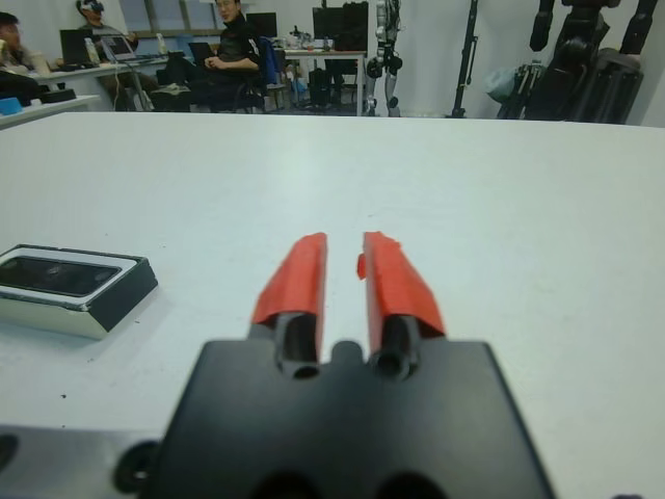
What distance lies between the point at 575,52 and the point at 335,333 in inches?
70.63

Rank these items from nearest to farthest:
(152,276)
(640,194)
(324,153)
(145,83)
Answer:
(152,276) → (640,194) → (324,153) → (145,83)

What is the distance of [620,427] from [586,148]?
18.88 inches

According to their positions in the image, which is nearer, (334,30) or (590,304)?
(590,304)

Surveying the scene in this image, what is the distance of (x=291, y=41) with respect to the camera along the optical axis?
2.80 m

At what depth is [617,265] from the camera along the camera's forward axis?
0.698ft

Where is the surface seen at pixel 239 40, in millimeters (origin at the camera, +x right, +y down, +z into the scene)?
(-732, -1624, 2184)

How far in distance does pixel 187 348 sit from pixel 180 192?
9.31 inches

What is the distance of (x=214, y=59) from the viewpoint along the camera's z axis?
6.638 ft

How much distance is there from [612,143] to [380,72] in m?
2.10

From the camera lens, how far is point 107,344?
6.32 inches

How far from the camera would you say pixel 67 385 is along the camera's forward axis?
14.1 cm

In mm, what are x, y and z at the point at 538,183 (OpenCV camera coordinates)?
(217, -95, 343)

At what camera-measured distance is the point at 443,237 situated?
247mm

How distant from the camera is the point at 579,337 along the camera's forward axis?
15.9cm

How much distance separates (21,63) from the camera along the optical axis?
5.647ft

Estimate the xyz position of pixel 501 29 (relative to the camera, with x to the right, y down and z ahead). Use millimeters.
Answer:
(1210, -1825, 2330)

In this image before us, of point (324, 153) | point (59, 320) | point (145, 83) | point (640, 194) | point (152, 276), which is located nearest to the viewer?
point (59, 320)

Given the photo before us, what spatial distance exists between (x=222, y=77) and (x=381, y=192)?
2.29 meters

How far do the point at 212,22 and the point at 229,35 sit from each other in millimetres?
1619

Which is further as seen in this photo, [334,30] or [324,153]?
[334,30]

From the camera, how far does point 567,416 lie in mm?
125

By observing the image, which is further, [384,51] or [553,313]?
[384,51]
